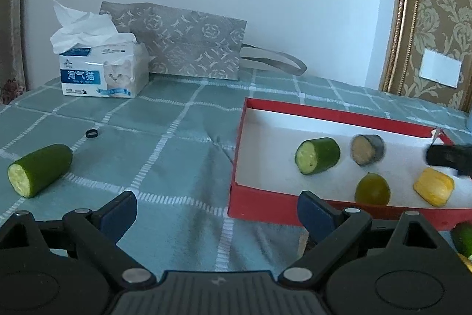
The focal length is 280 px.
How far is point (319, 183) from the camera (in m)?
0.26
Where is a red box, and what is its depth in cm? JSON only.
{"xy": [248, 203], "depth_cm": 19.9}
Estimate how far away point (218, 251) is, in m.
0.18
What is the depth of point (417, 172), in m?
0.28
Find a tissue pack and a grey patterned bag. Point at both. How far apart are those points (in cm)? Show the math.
Tissue pack: pixel (115, 70), depth ≈ 38.4 cm
Grey patterned bag: pixel (186, 42), depth ≈ 49.9 cm
Difference across the image ≈ 12.1 cm
Depth difference = 49.9 − 38.4 = 11.5 cm
Straight-line distance = √(difference across the image² + depth difference²) = √(12.1² + 11.5²) = 16.7 cm
